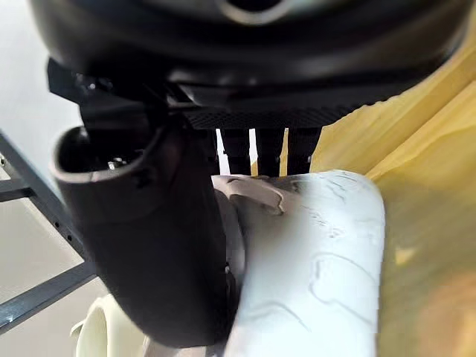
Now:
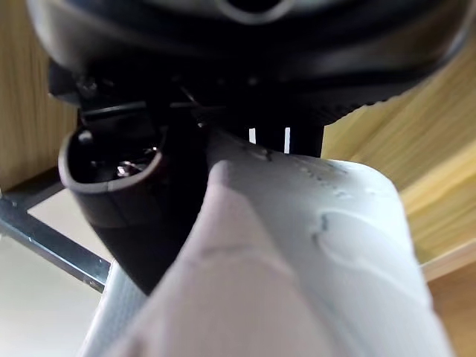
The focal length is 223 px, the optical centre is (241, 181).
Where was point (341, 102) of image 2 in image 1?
on the gripper
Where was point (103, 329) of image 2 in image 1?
out of view
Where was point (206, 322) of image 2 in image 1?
out of view
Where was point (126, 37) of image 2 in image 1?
on the gripper
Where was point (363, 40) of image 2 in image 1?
on the gripper
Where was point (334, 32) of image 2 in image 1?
on the gripper
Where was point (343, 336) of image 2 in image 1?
out of view
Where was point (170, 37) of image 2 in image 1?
on the gripper
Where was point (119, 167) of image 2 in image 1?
moved
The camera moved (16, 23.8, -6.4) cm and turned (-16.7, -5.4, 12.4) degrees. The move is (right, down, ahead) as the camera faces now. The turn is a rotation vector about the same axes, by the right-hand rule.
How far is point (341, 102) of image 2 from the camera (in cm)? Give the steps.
Match in image 1: it moves with the camera, so can't triangulate
Depth ≈ 5.9 cm
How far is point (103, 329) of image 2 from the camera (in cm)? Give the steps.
Match in image 1: out of view, so can't triangulate
Depth ≈ 6.5 cm
